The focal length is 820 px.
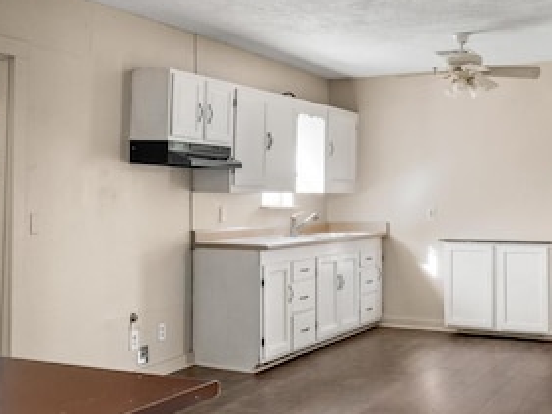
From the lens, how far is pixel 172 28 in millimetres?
5766

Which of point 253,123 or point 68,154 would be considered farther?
point 253,123

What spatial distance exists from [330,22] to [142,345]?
8.33 feet

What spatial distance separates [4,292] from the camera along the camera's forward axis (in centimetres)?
445

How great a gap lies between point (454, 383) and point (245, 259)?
1654 mm

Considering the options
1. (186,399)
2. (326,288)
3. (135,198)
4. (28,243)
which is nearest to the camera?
(186,399)

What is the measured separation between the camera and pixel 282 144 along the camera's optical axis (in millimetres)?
6646

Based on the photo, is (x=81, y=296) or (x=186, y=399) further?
(x=81, y=296)

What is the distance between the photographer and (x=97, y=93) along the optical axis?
5.09 meters

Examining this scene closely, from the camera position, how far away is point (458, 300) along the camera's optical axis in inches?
288

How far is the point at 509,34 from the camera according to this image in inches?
236

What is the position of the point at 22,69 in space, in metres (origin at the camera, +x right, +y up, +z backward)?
(-1.42, 0.77, -4.55)

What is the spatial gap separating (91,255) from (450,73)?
2.86 metres

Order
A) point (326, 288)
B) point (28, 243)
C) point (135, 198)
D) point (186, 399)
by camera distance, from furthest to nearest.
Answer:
point (326, 288)
point (135, 198)
point (28, 243)
point (186, 399)

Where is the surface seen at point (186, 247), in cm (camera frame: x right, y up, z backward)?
(-66, -30, -600)

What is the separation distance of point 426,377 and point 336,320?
1402 mm

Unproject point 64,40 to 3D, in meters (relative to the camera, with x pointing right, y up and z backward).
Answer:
(-1.26, 0.99, -4.84)

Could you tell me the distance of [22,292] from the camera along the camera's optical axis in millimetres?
4519

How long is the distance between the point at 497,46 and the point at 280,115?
178 centimetres

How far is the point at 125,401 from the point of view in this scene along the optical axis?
6.01 feet

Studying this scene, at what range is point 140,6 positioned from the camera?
17.0ft

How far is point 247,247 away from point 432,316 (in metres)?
2.65

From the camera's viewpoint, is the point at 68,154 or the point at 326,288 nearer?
the point at 68,154
